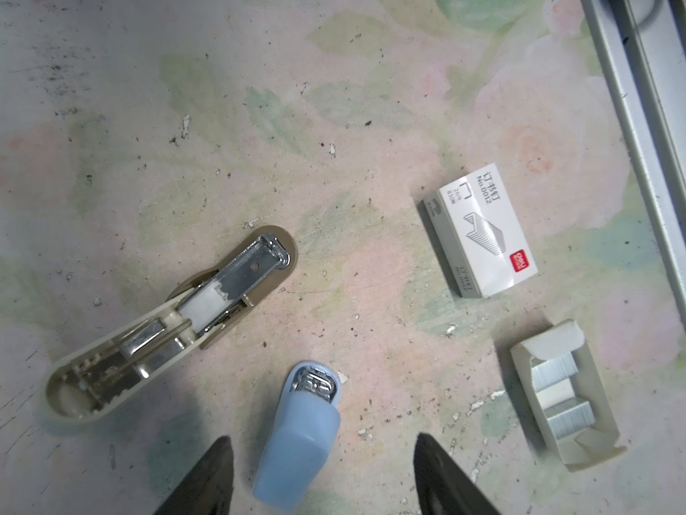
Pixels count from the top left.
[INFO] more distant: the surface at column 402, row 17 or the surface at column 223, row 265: The surface at column 402, row 17
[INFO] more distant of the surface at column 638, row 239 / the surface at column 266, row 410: The surface at column 638, row 239
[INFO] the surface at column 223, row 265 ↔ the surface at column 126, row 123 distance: 8.9 cm
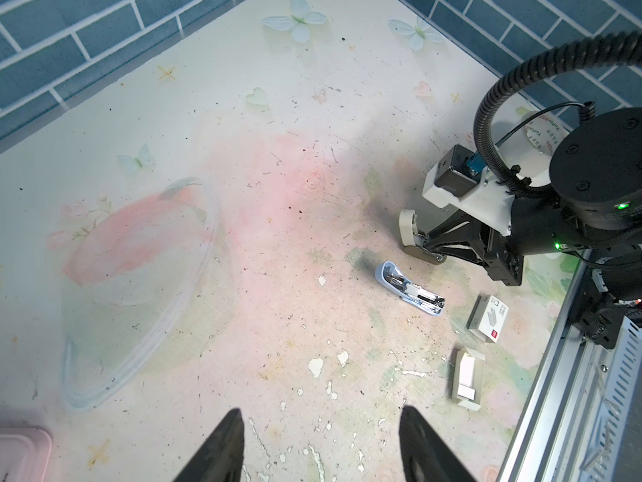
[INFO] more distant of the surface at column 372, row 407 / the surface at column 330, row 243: The surface at column 330, row 243
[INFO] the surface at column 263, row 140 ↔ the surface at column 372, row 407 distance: 37.1 cm
